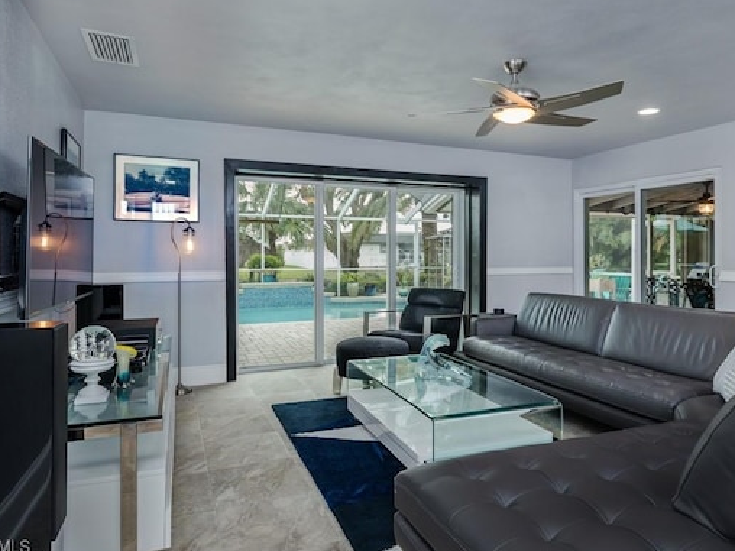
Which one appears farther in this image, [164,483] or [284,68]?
[284,68]

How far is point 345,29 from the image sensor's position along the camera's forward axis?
2735 millimetres

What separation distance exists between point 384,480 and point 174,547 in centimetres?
103

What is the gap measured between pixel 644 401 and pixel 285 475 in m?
2.02

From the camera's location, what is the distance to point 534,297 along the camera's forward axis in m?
4.60

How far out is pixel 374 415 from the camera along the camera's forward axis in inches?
114

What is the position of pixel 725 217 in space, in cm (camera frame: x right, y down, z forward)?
(339, -55, 449)

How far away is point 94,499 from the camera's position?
1848 millimetres

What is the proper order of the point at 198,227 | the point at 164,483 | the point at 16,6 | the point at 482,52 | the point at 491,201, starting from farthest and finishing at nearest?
the point at 491,201
the point at 198,227
the point at 482,52
the point at 16,6
the point at 164,483

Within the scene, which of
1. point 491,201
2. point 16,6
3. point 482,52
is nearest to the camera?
point 16,6

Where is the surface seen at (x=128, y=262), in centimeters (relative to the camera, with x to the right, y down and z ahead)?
(-212, -12, 458)

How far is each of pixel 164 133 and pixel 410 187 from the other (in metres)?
2.58

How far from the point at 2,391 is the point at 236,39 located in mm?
2301

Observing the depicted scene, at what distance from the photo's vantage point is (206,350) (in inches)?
189

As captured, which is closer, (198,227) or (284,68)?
(284,68)

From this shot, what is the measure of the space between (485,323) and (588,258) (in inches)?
101

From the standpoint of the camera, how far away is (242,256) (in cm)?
513

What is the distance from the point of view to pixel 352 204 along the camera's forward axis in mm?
5513

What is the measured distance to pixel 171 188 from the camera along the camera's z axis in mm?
4660

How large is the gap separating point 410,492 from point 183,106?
3.76 meters

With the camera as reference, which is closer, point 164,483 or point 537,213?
point 164,483

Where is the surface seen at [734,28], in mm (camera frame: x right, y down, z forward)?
(2000, -1349, 2576)

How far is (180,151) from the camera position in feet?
15.4
